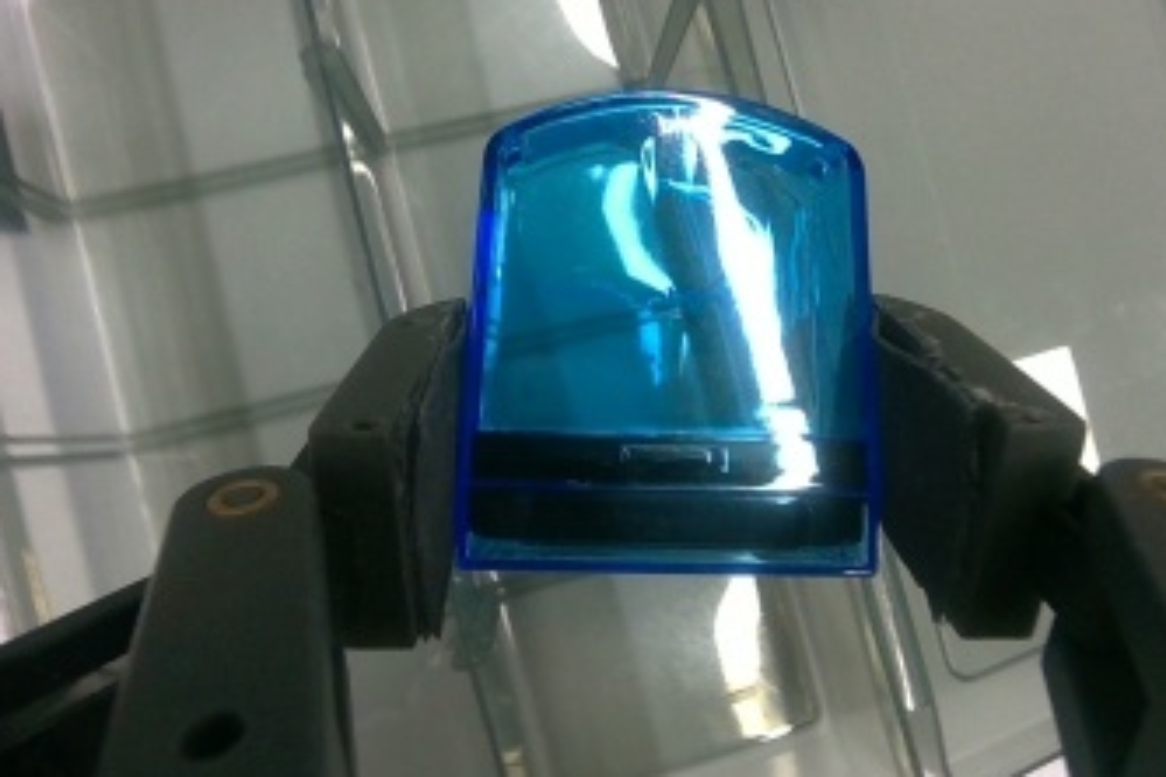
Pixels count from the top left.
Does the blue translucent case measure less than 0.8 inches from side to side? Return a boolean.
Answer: False
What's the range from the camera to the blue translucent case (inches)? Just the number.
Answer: 3.5
